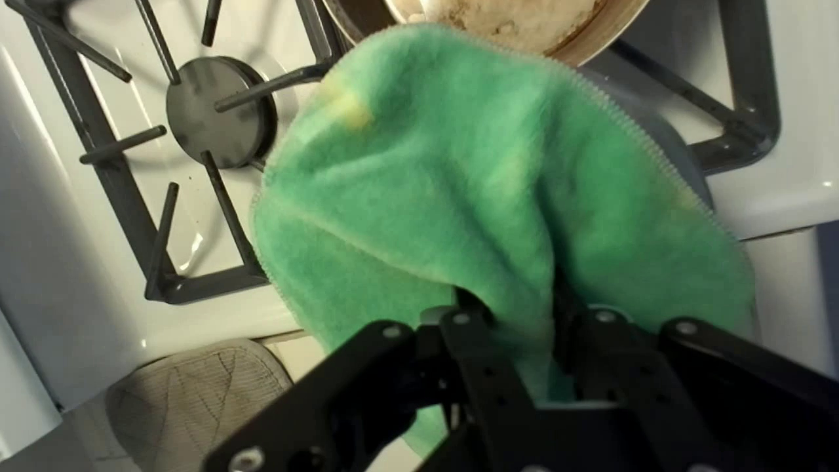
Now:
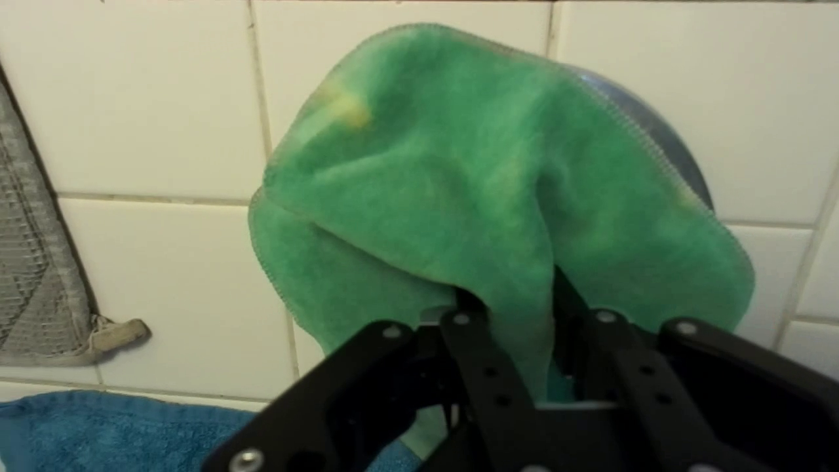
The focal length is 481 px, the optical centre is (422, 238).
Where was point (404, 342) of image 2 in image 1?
on the gripper
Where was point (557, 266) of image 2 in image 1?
moved
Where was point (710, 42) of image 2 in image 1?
hidden
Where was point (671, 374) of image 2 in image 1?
on the gripper
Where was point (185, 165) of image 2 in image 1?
hidden
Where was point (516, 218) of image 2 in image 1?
moved
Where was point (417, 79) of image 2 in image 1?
moved
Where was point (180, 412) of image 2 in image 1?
out of view
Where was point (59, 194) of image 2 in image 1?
hidden
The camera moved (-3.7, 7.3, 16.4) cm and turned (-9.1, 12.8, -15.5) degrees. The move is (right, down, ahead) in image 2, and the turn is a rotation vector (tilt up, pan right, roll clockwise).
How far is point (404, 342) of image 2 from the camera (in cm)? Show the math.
In image 1: it moves with the camera, so can't triangulate
Depth by eye: about 11.8 cm
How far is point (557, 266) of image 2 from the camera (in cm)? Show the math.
In image 1: it moved, so can't triangulate
Depth by eye: about 15.8 cm
